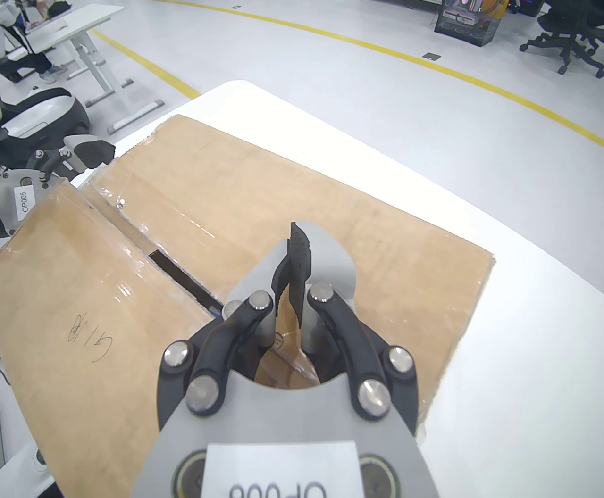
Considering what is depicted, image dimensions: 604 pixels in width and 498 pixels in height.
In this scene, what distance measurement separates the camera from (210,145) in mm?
197

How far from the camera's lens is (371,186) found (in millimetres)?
364

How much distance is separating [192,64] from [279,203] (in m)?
2.604

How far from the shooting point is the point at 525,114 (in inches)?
50.16

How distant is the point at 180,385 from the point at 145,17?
198.24 inches

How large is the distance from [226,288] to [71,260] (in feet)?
0.393

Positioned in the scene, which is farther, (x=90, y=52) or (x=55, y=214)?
(x=90, y=52)

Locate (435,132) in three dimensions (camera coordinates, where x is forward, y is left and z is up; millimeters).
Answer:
(1273, -840, 651)

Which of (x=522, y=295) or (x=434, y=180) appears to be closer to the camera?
(x=522, y=295)

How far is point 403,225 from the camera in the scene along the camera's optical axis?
0.136 metres

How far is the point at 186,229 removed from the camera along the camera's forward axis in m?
0.156

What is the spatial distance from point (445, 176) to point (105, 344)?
1393 mm

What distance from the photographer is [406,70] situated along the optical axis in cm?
160.1

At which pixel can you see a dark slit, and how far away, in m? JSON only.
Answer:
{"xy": [184, 280], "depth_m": 0.142}

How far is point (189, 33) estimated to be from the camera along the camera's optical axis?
242.2cm

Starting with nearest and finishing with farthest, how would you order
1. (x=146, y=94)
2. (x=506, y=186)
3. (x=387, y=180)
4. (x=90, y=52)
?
(x=387, y=180)
(x=506, y=186)
(x=90, y=52)
(x=146, y=94)

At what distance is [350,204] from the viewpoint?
0.149m

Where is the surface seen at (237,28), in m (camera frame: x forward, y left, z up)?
(2.318, 0.601, 2.337)
